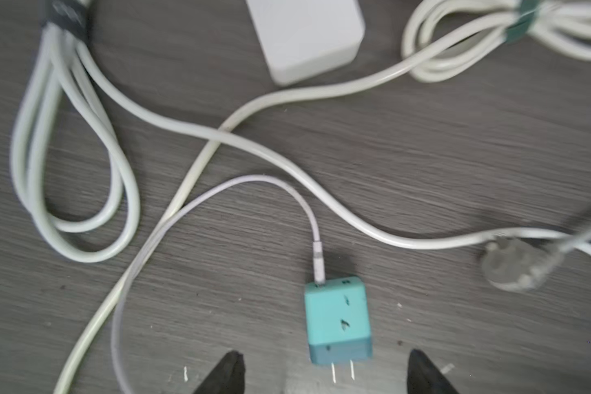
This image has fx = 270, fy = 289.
How far must you still advance to be level with the loose adapter located at (337,317)? Use a full sentence. Moving straight along its axis, the tool tip reaches the level of the loose adapter located at (337,317) after 6.3 cm.
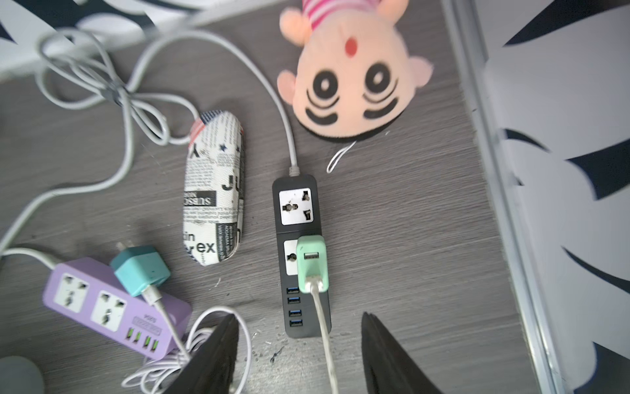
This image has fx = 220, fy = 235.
How far must you still advance to be level with the mint green charger located at (309,269)? Use a full sentence. Moving straight along its axis, the tool tip reaches the level of the mint green charger located at (309,269) after 7.8 cm.
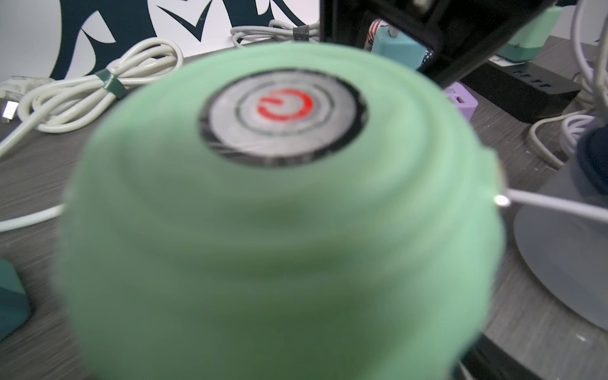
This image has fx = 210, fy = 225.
How far must you still advance to be level with the black power strip located at (519,89)? Use a full sentence. Moving straight along its axis, the tool tip reaches the level of the black power strip located at (519,89) after 18.0 cm.
